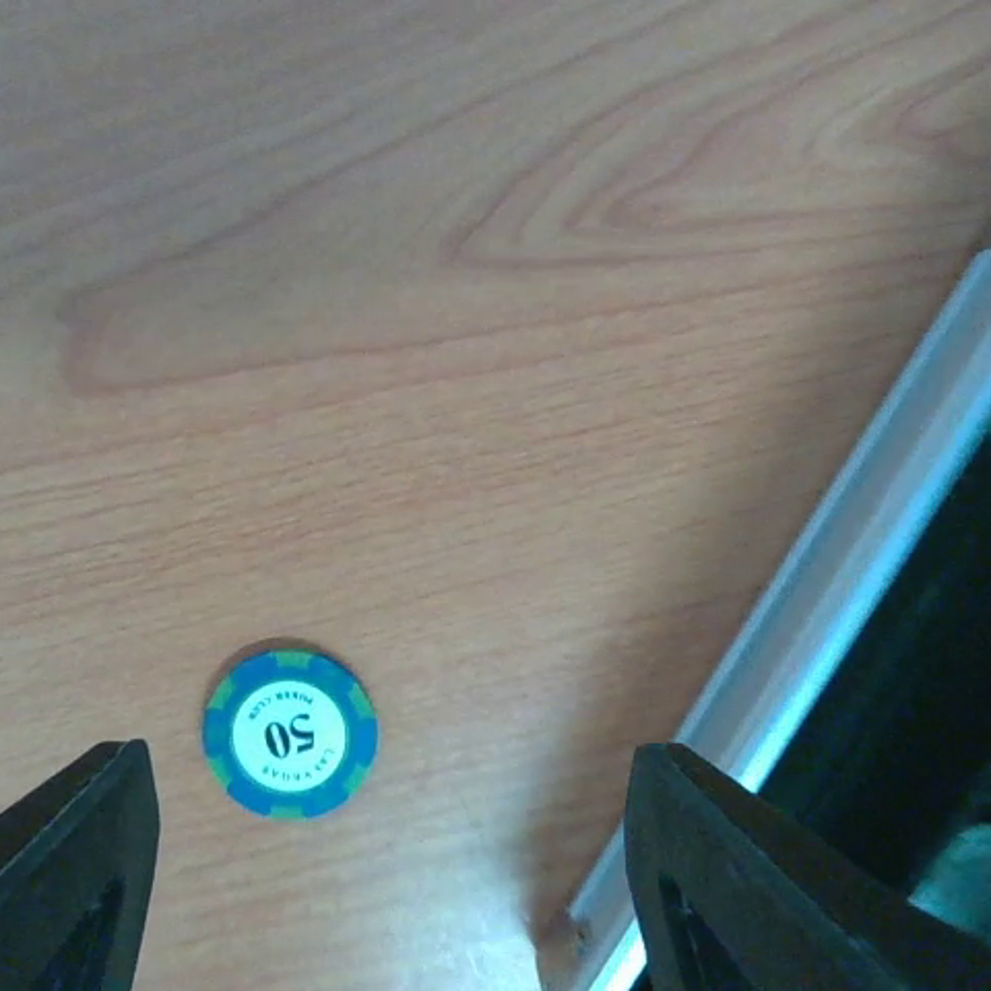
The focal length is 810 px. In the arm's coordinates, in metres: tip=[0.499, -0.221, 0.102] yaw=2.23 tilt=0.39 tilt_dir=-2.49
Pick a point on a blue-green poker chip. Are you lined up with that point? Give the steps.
Blue-green poker chip: at (292, 733)
Where the gripper would land: (392, 631)
Offset right in the image ≈ -0.023 m
Offset up in the image ≈ -0.023 m
Image right, in the arm's axes = (cos(yaw), sin(yaw)) = (cos(2.23), sin(2.23)) = (-0.612, 0.790)
Image up, in the arm's axes = (-sin(yaw), cos(yaw)) = (-0.790, -0.612)
Move = offset right × image right + offset up × image up = -0.023 × (-0.612, 0.790) + (-0.023) × (-0.790, -0.612) = (0.032, -0.004) m
Target = tip + move = (0.499, -0.221) + (0.032, -0.004) = (0.531, -0.225) m
Distance to move = √(0.032² + (-0.004)²) = 0.032 m
Lined up (within 0.02 m)? 0.032 ≥ 0.02, so no
